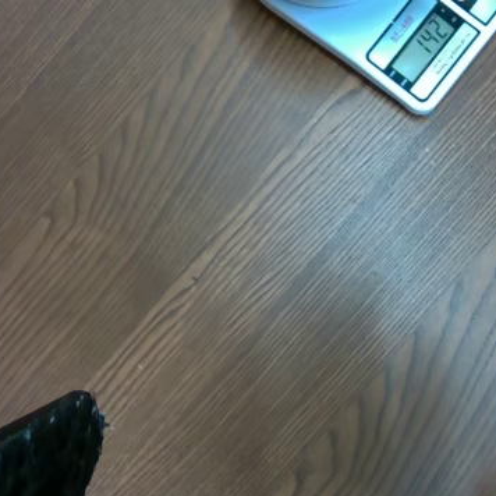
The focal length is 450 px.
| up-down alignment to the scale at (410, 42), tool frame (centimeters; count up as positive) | 6 |
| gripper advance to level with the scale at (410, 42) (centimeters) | 29 |
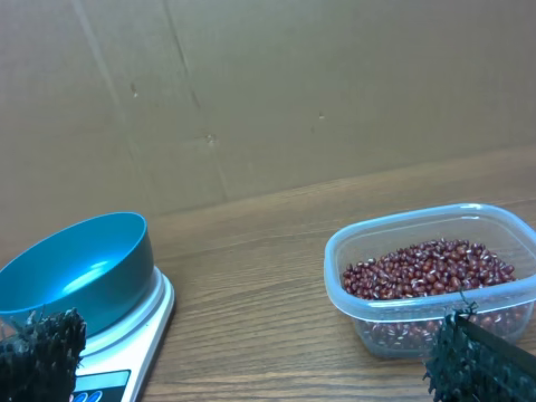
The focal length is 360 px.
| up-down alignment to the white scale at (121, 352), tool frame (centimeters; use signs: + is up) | -21 |
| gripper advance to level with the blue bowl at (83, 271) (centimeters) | 29 |
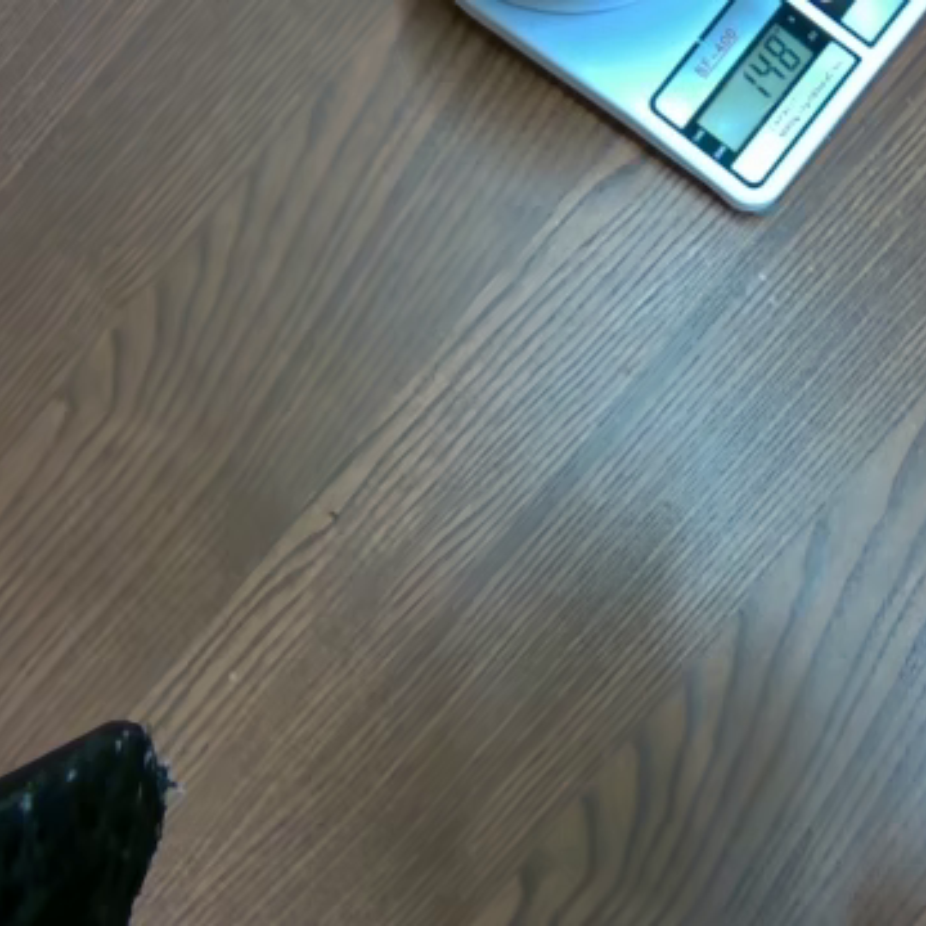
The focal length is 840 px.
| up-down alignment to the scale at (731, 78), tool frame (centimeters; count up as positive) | 6 |
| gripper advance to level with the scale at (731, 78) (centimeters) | 29 |
